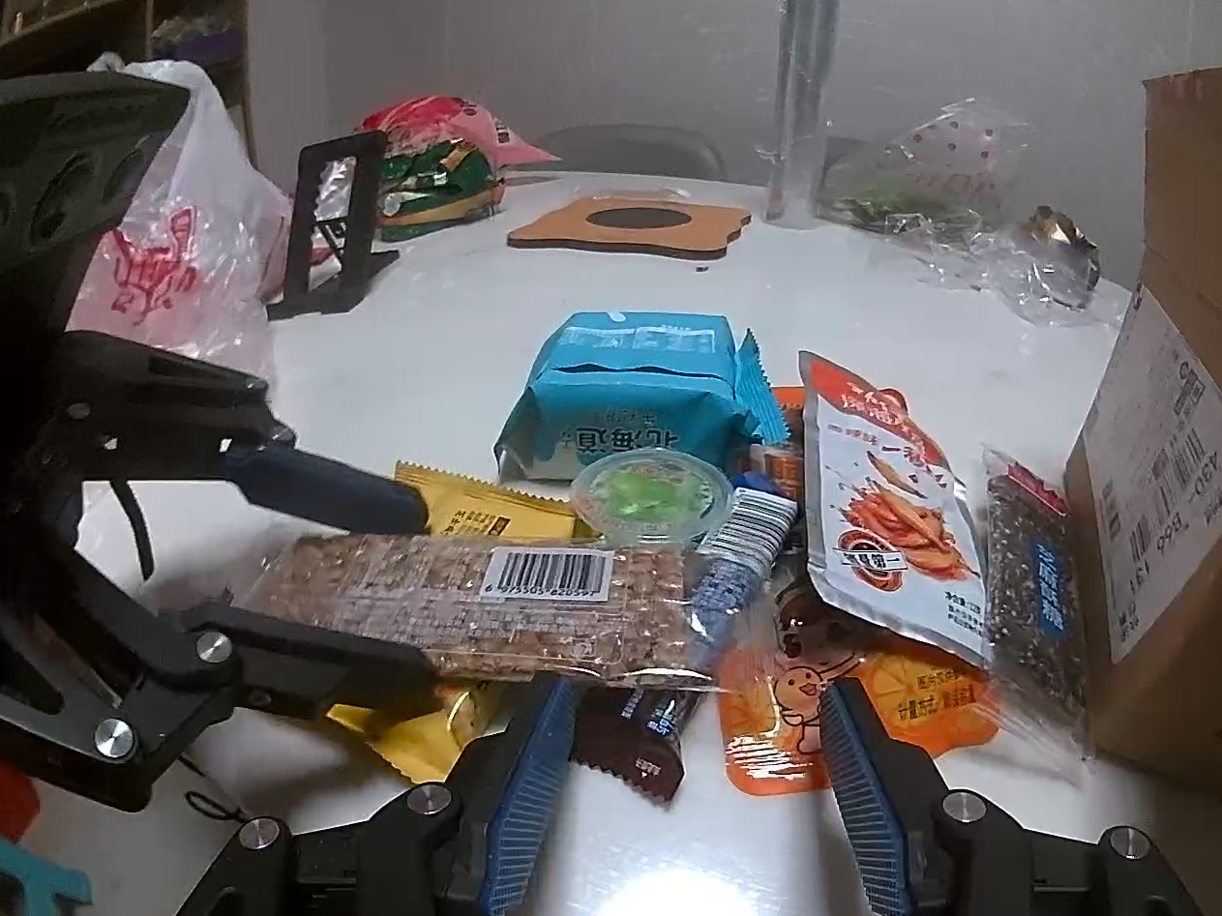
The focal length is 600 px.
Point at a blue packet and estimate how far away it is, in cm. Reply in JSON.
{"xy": [617, 378], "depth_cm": 18.5}
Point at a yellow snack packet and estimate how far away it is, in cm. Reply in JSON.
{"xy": [461, 505], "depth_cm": 17.0}
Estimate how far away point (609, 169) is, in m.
0.874
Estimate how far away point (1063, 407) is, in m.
0.286
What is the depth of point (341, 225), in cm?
34.6
